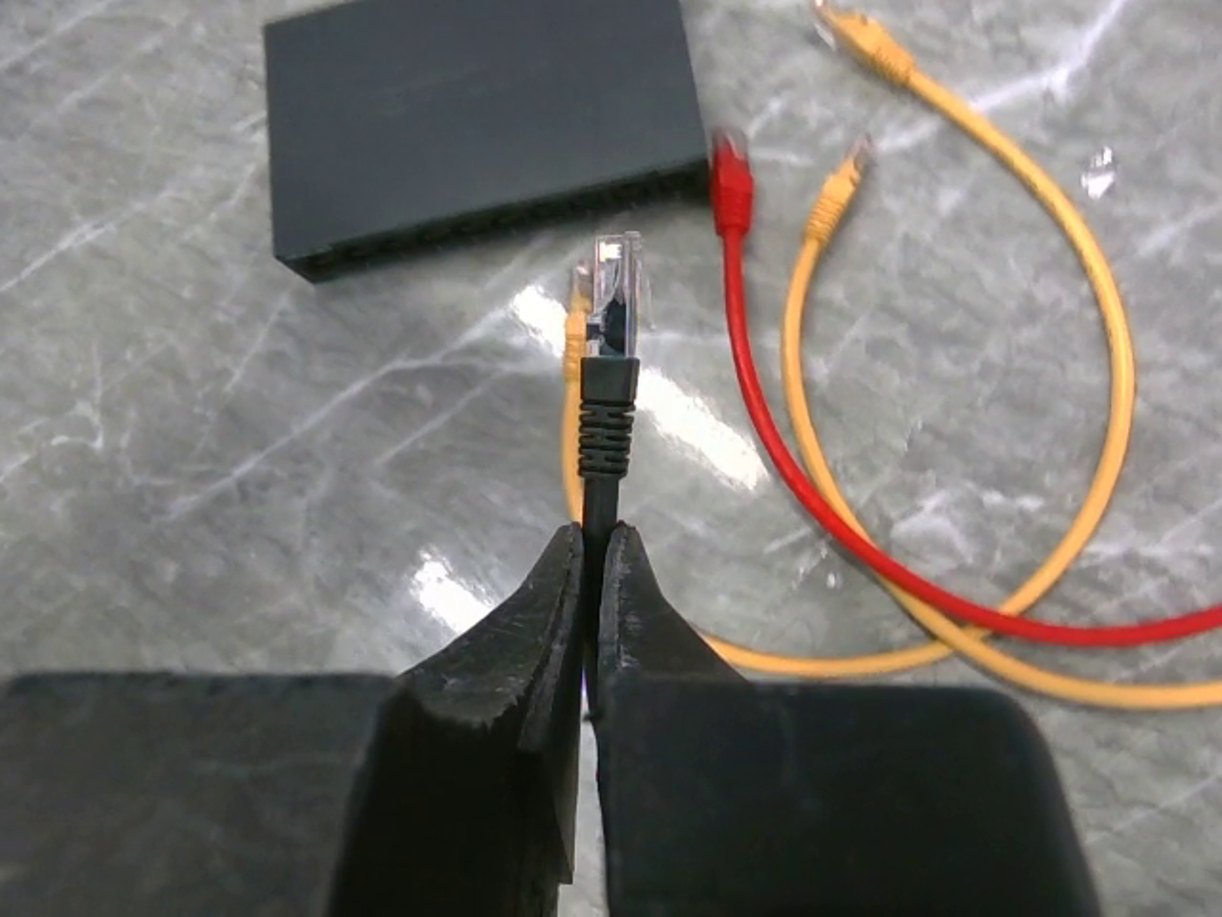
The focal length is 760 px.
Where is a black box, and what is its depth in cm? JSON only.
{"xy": [430, 123], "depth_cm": 26.7}
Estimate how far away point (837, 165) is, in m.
0.27
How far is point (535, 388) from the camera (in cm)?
26.9
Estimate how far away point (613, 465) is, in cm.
13.5
